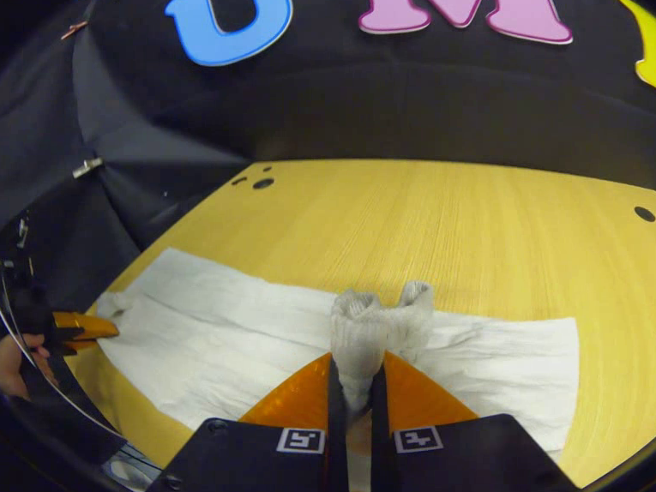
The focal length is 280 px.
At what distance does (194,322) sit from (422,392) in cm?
30.4

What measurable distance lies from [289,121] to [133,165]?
45.1cm

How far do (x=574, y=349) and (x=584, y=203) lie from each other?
1.181 ft

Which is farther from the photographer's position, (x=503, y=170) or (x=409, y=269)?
(x=503, y=170)

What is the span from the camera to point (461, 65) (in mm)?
336

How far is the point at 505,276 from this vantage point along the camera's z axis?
0.973 ft

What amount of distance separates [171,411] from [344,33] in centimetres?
66.5

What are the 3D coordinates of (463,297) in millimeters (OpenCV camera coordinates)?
(158, 71, 291)

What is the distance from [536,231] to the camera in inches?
13.20

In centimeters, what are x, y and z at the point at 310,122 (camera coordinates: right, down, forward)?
(-4.2, -30.2, 53.8)

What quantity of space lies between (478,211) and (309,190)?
33.7 centimetres

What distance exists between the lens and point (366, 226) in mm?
438

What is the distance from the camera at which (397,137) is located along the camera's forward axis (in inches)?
20.35

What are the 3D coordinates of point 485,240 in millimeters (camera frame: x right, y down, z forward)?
(229, -8, 352)

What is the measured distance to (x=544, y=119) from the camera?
0.351m

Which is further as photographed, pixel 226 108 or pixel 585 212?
pixel 226 108

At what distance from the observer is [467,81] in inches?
14.12

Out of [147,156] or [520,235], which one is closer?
[520,235]

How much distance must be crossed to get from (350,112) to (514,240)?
1.345 ft

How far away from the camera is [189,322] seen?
0.309 meters

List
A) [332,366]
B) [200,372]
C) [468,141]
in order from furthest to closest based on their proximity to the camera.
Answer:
[468,141]
[200,372]
[332,366]

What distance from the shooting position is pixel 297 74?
44.3cm

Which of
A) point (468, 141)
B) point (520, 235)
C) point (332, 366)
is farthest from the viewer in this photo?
point (468, 141)
